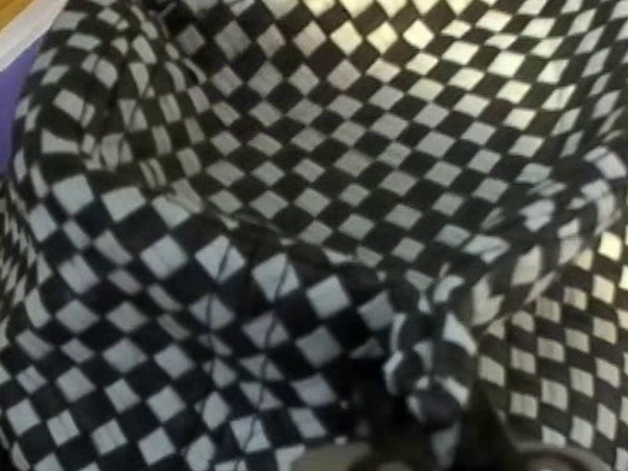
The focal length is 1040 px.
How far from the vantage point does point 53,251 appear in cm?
17.3

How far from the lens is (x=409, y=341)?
15.2 centimetres

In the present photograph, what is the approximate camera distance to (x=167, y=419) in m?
0.178

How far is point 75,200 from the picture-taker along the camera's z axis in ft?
0.550

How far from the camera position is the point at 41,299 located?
0.586 feet

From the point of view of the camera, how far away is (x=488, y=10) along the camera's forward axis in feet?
0.785

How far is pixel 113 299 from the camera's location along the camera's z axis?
17.0cm

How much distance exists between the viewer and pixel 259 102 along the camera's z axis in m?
0.225

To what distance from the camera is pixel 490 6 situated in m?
0.239
